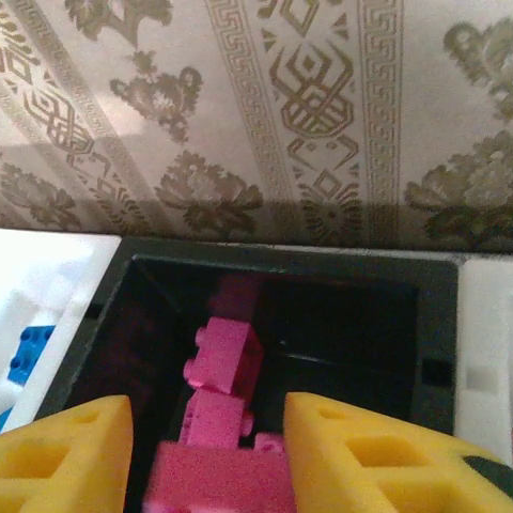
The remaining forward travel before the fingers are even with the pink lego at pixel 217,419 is 5.0 cm.
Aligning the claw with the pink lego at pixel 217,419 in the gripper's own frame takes 0.5 cm to the right and 5.4 cm down.
